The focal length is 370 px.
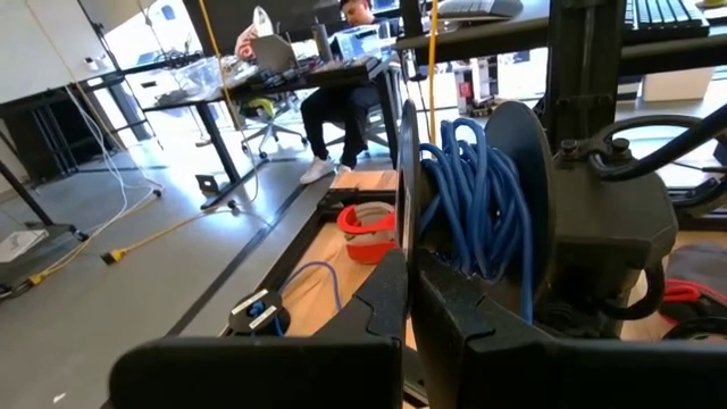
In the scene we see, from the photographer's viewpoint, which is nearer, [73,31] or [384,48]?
[384,48]

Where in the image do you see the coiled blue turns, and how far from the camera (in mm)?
[479, 214], 120 mm

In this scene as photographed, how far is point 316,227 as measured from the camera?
0.638 metres

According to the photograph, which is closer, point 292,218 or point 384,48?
point 384,48

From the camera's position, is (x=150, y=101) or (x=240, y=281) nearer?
(x=240, y=281)

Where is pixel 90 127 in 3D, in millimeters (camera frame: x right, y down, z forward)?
(-3064, -892, 4030)

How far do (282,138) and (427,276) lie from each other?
151.97 inches

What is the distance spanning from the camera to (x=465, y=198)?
0.122m

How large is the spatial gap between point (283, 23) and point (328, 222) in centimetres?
283.7

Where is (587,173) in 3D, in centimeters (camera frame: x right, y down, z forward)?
(11.6, -1.8, 19.2)

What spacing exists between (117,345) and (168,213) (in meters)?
1.465

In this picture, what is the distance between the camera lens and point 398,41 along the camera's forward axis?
0.917 m

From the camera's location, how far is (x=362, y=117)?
8.854 ft

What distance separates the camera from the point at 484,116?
3250mm

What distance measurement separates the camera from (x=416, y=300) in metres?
0.088

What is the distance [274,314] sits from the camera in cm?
44.7

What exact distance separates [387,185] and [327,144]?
2617 millimetres

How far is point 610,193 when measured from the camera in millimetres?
181
